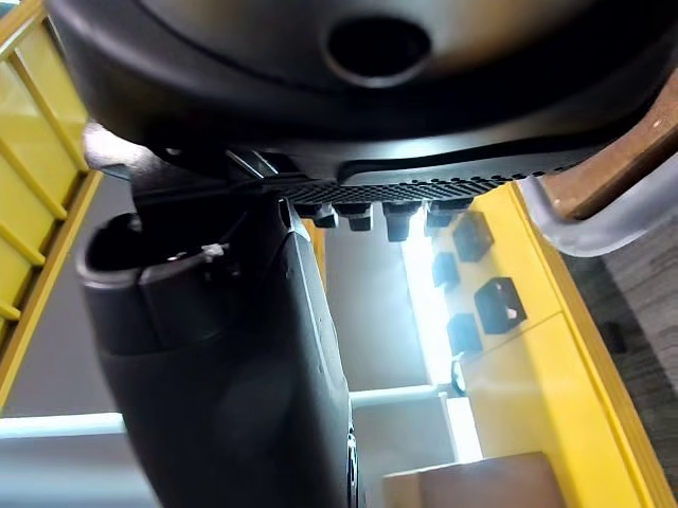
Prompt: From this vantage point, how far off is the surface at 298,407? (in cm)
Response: 6 cm

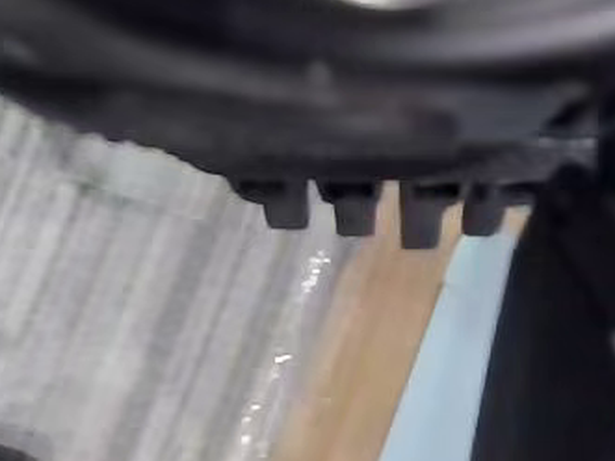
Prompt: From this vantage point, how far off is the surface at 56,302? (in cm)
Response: 64 cm

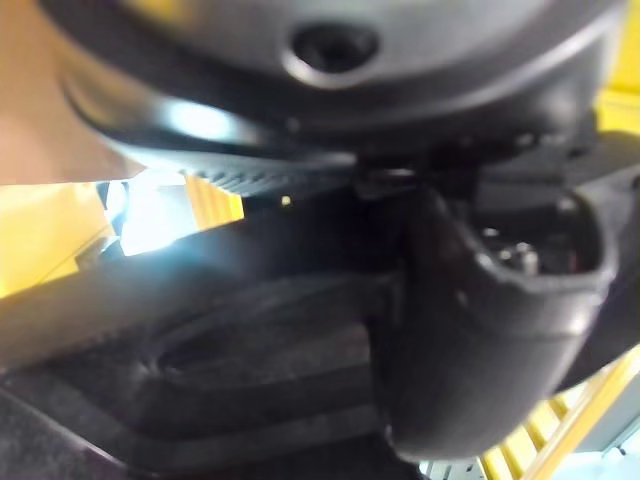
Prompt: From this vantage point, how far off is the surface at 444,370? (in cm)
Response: 6 cm

